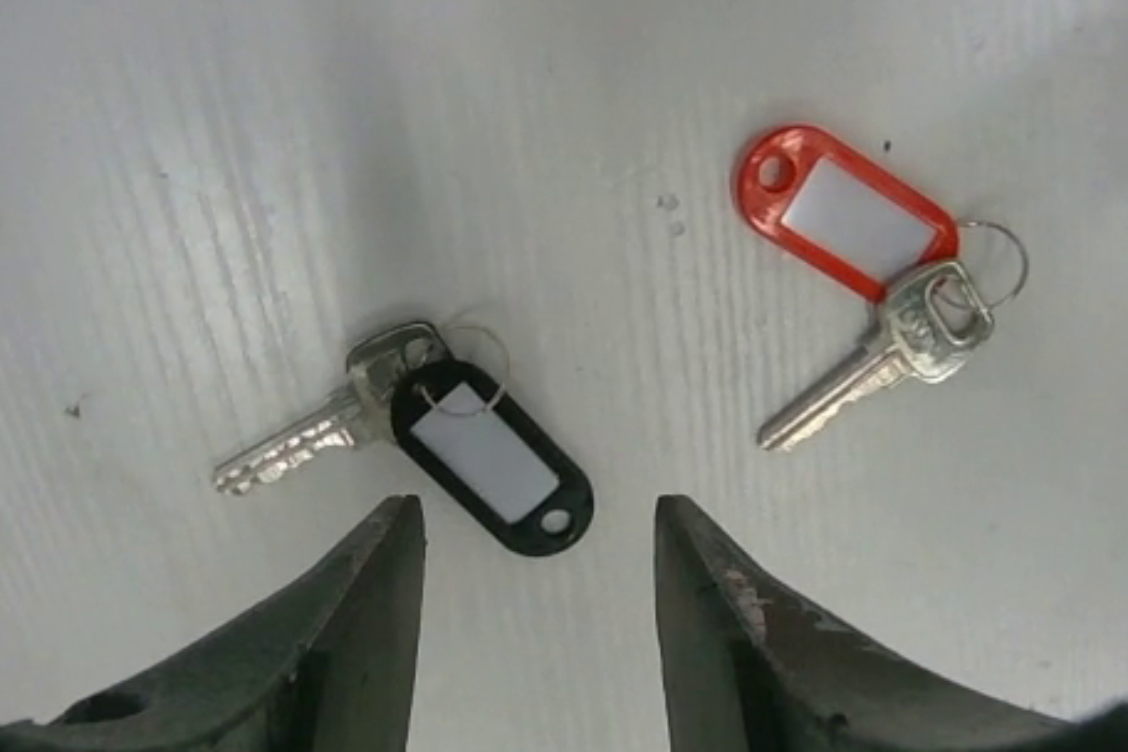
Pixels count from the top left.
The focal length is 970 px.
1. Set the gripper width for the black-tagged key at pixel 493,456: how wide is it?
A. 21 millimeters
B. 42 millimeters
A
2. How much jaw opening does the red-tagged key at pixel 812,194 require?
21 millimeters.
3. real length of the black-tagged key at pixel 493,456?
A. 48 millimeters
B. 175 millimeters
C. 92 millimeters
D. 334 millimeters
A
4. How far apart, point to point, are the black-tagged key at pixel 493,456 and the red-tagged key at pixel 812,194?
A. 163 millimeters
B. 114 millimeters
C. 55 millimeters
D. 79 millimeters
D
